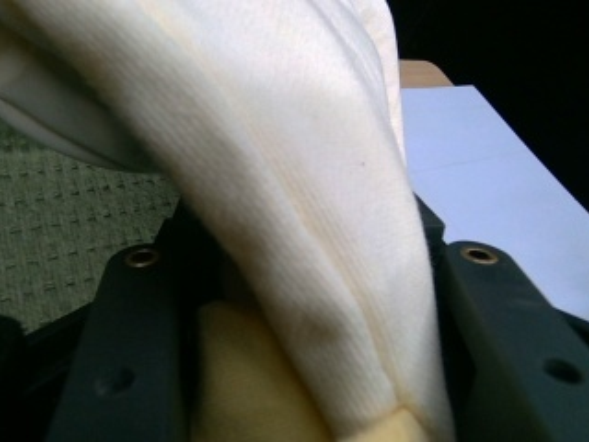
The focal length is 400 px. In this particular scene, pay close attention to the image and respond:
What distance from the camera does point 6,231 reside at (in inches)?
10.52

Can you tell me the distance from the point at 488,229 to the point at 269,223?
49.9cm

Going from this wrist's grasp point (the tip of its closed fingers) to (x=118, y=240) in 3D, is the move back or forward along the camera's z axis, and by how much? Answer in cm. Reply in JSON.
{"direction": "forward", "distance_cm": 18.9}

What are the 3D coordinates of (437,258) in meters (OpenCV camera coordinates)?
(0.029, 0.008, 0.084)

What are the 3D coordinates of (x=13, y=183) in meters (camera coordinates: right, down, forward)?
(-0.213, -0.029, 0.288)

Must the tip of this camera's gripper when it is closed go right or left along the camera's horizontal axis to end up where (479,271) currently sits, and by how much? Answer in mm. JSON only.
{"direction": "right", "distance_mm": 36}

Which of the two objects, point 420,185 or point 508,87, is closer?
point 420,185

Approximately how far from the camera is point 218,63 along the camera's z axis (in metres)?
0.062

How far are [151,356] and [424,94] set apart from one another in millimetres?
656

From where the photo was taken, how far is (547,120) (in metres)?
1.014

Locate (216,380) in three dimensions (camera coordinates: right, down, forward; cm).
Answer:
(-1.3, 2.7, 6.7)

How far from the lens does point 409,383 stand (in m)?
0.065

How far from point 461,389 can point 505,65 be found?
129.6 cm

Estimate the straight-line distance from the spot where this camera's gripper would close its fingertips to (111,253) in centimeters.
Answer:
22.8

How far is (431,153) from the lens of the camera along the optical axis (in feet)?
1.790

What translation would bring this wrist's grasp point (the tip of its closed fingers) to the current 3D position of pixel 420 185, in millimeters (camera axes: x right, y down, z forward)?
(154, -39, 389)

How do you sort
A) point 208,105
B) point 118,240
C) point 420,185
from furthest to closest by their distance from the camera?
point 420,185, point 118,240, point 208,105

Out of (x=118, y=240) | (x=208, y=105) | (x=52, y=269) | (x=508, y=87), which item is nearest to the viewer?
(x=208, y=105)

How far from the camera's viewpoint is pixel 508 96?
43.39 inches

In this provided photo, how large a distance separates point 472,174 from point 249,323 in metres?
0.551

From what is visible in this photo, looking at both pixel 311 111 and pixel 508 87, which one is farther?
pixel 508 87

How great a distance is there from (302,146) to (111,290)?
0.041m

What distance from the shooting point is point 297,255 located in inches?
2.40

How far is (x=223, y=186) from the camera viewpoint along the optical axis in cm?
6.0

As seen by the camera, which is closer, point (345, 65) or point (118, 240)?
point (345, 65)

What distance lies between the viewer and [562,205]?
1.973 ft
